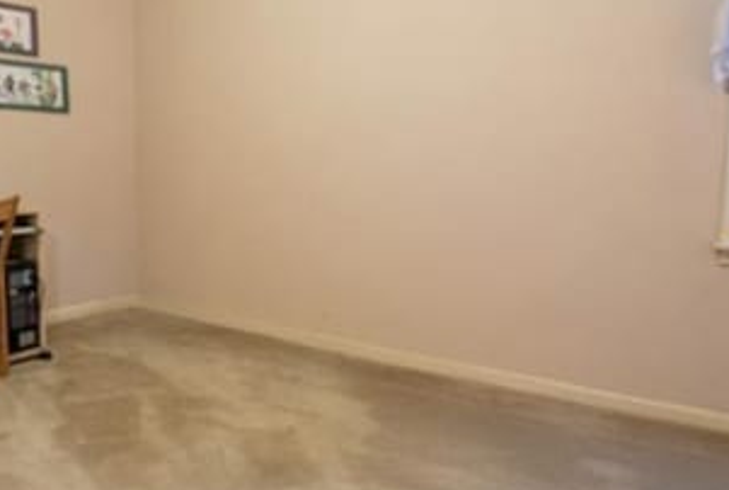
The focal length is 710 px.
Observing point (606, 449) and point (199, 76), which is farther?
point (199, 76)

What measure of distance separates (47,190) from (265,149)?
1257mm

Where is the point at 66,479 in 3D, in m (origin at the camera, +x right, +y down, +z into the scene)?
(-0.91, 0.71, 2.06)

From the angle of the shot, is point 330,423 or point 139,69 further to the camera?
point 139,69

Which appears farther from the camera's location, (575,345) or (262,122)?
(262,122)

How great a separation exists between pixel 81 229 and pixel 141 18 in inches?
52.0

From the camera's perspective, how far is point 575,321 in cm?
302

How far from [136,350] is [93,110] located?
4.91 feet

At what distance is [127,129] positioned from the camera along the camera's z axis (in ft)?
13.7

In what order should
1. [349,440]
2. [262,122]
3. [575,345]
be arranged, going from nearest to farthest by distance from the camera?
1. [349,440]
2. [575,345]
3. [262,122]

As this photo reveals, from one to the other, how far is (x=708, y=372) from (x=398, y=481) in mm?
1286

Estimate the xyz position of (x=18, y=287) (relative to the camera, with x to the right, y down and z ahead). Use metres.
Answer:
(-1.58, 0.19, 3.02)

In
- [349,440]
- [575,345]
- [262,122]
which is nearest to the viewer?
[349,440]

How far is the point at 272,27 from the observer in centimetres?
359

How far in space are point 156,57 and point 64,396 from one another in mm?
2193

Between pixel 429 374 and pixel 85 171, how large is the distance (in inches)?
88.5

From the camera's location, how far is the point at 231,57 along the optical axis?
3.76m

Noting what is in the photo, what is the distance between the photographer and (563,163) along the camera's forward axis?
297cm

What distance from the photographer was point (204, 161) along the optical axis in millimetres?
3939

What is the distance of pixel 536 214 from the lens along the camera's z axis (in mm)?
3041

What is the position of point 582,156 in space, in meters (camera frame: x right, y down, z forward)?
(0.82, -0.35, 2.93)

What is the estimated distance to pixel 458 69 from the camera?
3116mm

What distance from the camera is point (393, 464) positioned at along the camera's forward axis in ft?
7.68
